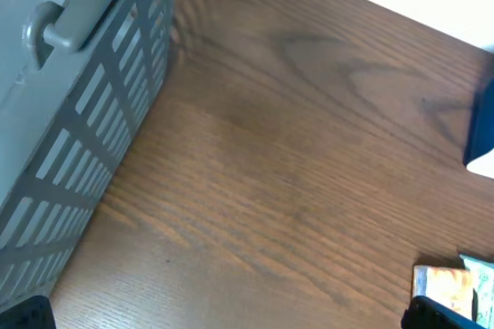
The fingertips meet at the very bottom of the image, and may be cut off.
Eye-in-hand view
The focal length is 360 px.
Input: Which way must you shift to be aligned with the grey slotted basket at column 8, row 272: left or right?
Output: left
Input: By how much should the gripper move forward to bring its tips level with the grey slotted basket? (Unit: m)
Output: 0.077
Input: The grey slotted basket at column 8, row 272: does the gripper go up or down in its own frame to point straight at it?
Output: down
